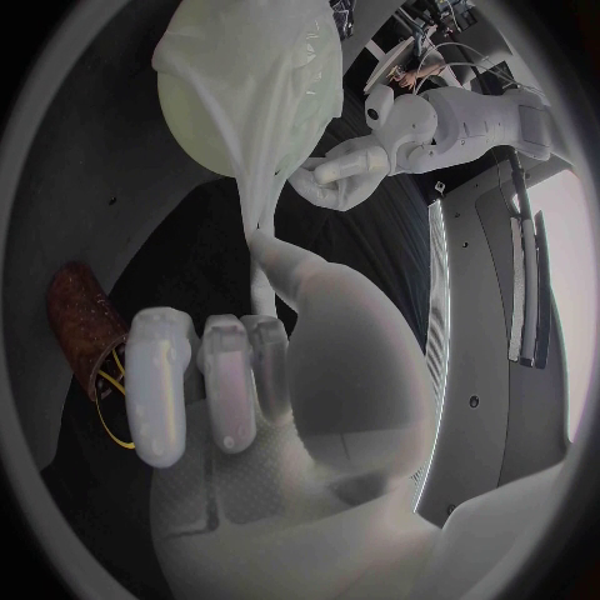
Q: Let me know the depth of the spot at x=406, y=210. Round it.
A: Depth: 150 centimetres.
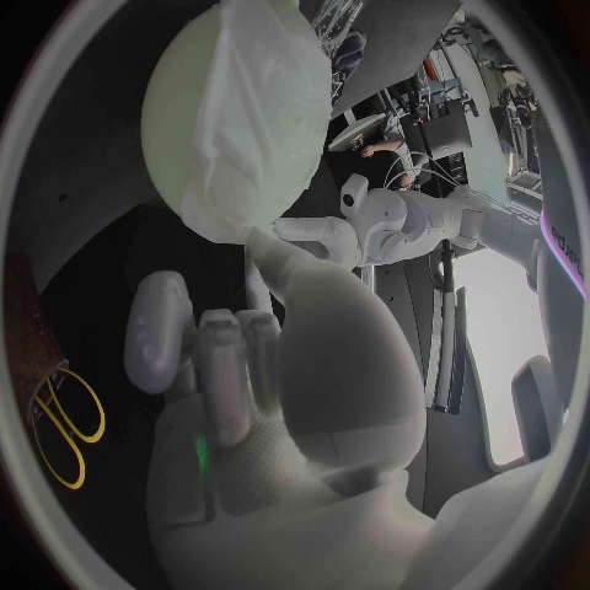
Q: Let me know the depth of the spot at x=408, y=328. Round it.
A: Depth: 149 centimetres.
